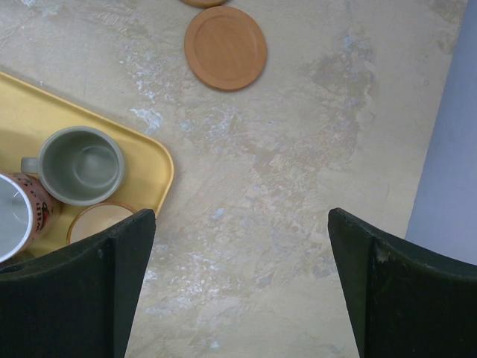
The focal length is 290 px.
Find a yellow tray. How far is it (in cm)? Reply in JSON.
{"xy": [33, 113], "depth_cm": 27.8}
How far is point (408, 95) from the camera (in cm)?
37.6
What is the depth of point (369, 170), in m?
0.366
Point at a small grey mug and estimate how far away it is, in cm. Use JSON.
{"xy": [80, 165], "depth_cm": 28.2}
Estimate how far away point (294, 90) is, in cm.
34.0
